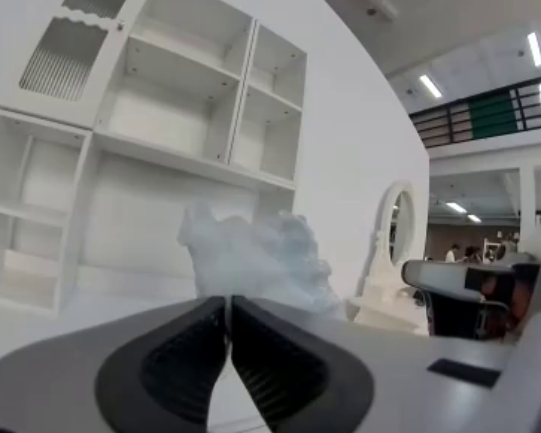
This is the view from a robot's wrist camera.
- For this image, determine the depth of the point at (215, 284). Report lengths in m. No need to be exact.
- It's about 0.11 m away.
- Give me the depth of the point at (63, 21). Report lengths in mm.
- The camera is 314 mm from the point at (63, 21).
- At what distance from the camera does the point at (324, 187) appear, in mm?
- Somewhere near 1248 mm.
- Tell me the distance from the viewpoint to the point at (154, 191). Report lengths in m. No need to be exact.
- I'd estimate 0.79 m.
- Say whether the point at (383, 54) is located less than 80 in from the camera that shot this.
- no
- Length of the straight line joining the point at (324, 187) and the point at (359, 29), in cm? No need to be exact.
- Roughly 536 cm in a straight line.
